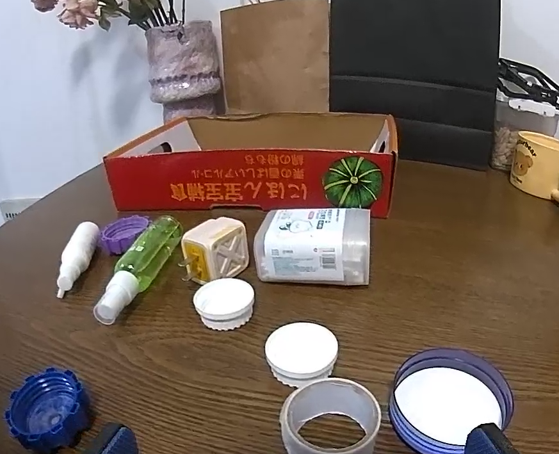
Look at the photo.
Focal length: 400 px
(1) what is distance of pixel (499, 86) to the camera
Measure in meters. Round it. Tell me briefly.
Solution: The camera sees pixel (499, 86) at a depth of 0.49 m.
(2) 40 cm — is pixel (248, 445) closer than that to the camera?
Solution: Yes.
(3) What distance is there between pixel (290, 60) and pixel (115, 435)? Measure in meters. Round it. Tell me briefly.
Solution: Straight-line distance, pixel (290, 60) to pixel (115, 435): 0.64 m.
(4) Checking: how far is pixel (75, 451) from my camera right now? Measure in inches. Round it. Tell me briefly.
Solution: Along the camera's viewing axis, pixel (75, 451) is 7 in out.
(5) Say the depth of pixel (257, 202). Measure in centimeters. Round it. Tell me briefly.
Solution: In this image, the depth of pixel (257, 202) is roughly 41 cm.
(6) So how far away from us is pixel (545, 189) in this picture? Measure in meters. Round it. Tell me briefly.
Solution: The camera sees pixel (545, 189) at a depth of 0.45 m.
